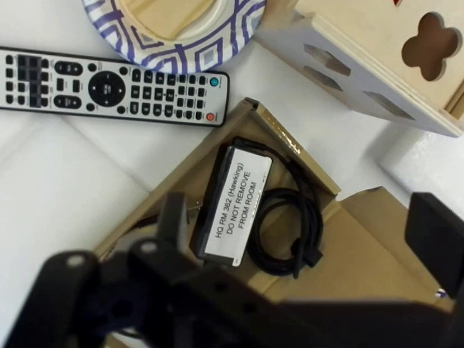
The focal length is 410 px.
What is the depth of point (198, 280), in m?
0.09
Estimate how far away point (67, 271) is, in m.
0.10
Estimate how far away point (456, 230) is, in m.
0.13
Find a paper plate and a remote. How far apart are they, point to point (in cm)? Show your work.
Paper plate: at (216, 36), depth ≈ 36.0 cm
Remote: at (27, 80), depth ≈ 34.3 cm
Gap in the image plane ≈ 16.3 cm
Depth gap = 36.0 − 34.3 = 1.7 cm
Total distance = √(gap in the image plane² + depth gap²) = √(16.3² + 1.7²) = 16.4 cm
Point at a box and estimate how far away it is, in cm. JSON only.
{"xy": [407, 57], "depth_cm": 30.3}
